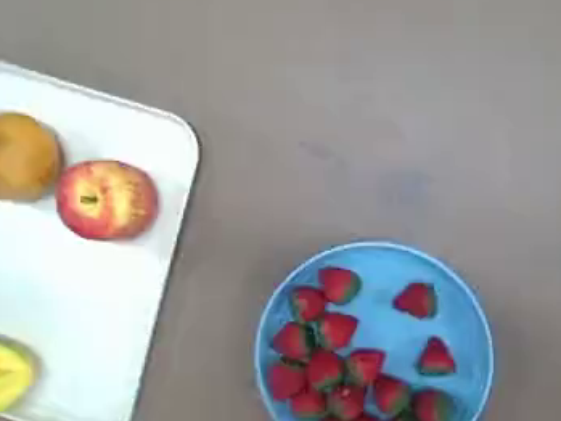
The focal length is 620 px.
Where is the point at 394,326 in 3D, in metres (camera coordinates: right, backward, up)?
(0.098, -0.520, -0.100)

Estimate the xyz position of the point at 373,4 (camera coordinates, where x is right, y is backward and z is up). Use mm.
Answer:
(78, -518, 170)

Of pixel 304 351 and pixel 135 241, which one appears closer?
pixel 304 351

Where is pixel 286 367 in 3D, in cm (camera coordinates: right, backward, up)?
(0.6, -51.7, -13.2)

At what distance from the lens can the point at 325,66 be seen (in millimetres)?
528

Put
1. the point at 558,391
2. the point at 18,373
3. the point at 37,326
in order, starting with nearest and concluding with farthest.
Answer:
the point at 558,391 < the point at 18,373 < the point at 37,326

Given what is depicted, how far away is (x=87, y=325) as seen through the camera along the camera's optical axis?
0.579 meters

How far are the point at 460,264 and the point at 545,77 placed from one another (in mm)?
168

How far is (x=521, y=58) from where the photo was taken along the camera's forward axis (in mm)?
496

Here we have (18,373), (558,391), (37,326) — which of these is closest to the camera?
(558,391)

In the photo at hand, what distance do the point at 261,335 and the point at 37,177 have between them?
0.737 ft

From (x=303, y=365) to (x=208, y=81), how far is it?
0.255 metres

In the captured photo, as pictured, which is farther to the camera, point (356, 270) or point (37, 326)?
point (37, 326)

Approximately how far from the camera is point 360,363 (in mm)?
500

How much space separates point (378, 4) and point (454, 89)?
9.4 cm

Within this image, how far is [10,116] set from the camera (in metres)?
0.538

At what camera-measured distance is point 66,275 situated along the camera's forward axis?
1.905ft

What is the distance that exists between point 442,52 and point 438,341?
240 mm

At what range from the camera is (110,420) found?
1.897 feet

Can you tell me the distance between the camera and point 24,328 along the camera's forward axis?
59.1 centimetres

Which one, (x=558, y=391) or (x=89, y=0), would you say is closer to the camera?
(x=558, y=391)

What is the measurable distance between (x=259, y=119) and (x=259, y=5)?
94 millimetres

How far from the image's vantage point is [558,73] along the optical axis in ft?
1.609
